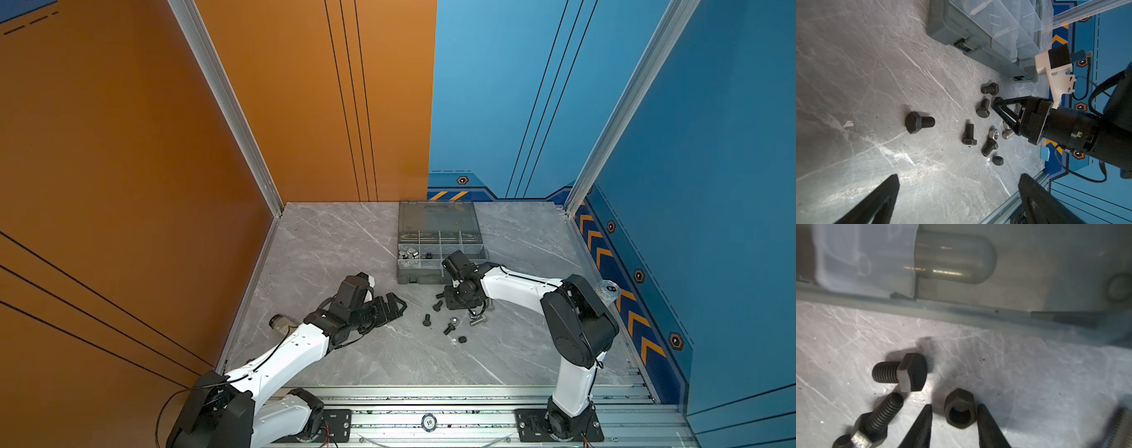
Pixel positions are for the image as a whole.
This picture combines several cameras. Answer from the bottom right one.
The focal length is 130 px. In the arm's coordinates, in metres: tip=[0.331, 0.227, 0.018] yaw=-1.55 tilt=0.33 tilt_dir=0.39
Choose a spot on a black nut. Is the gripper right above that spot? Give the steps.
Black nut: pixel (959, 410)
Where the gripper would land: (953, 411)
Error right in the image ~ 0.005 m
Error up in the image ~ 0.002 m
Image right, in the arm's axes = (cos(yaw), sin(yaw)) = (cos(-1.55), sin(-1.55)) = (0.021, -1.000)
Image up, in the arm's axes = (-sin(yaw), cos(yaw)) = (1.000, 0.021)
Move = error right * image right + error up * image up = 0.005 * (0.021, -1.000) + 0.002 * (1.000, 0.021) = (0.002, -0.005) m
Goal = tip + move = (0.331, 0.227) + (0.002, -0.005) = (0.333, 0.222) m
Length of the move = sqrt(0.002**2 + (-0.005)**2) = 0.005 m
Lined up (within 0.02 m)? 0.005 < 0.02, so yes
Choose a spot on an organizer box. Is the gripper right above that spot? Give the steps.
Organizer box: pixel (973, 308)
Where the gripper would land: (953, 411)
Error right in the image ~ 0.013 m
Error up in the image ~ 0.068 m
Image right, in the arm's axes = (cos(yaw), sin(yaw)) = (cos(-1.55), sin(-1.55)) = (0.021, -1.000)
Image up, in the arm's axes = (-sin(yaw), cos(yaw)) = (1.000, 0.021)
Move = error right * image right + error up * image up = 0.013 * (0.021, -1.000) + 0.068 * (1.000, 0.021) = (0.068, -0.012) m
Goal = tip + move = (0.331, 0.227) + (0.068, -0.012) = (0.399, 0.215) m
Length of the move = sqrt(0.068**2 + (-0.012)**2) = 0.069 m
Lined up (within 0.02 m)? 0.069 >= 0.02, so no
